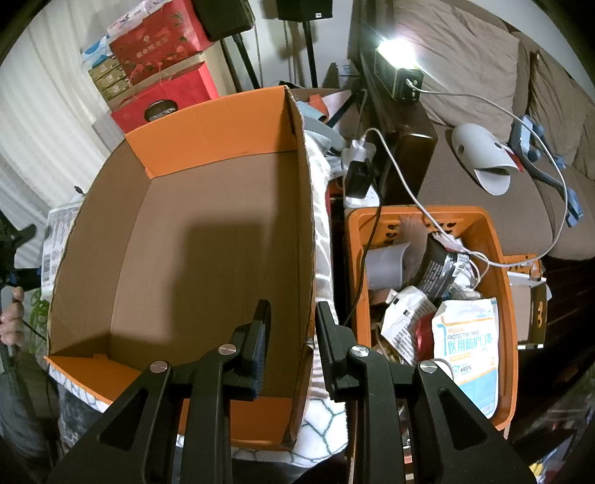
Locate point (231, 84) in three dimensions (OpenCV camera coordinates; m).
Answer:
(-0.240, -0.643, 0.715)

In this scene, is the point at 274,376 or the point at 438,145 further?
the point at 438,145

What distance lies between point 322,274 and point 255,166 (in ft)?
0.55

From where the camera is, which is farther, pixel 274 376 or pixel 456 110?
pixel 456 110

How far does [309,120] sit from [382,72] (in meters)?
0.23

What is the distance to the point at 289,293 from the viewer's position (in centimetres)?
20.2

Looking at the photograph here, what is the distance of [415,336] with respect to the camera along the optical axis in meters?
0.23

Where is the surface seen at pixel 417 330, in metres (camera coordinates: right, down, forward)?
(0.144, 0.094, 0.221)

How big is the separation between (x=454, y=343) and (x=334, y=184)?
0.39 m

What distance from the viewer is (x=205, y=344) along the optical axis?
192 millimetres

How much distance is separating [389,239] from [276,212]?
0.19 meters

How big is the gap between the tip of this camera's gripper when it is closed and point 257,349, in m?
0.05

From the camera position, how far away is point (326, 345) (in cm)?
8.6

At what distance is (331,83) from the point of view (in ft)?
2.74

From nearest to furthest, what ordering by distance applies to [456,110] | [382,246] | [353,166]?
[382,246], [353,166], [456,110]

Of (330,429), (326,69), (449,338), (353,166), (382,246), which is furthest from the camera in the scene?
(326,69)

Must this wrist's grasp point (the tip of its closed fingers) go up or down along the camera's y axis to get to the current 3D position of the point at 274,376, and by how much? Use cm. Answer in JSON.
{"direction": "down", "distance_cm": 7.2}

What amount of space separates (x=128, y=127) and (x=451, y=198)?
3.065 ft

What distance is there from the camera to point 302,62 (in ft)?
2.56

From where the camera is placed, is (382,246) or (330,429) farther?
(382,246)

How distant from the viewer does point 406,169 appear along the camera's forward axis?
1.182 feet

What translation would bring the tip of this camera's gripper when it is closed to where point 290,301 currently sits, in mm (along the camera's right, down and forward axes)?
(-2, 11, 70)

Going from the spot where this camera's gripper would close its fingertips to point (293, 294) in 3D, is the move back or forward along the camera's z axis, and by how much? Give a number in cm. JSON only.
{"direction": "forward", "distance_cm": 7.2}

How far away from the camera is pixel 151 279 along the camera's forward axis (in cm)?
22.8

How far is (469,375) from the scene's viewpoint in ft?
0.59

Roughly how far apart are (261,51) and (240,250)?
100.8 cm

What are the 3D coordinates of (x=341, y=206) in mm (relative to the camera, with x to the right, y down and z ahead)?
(100, -82, 451)
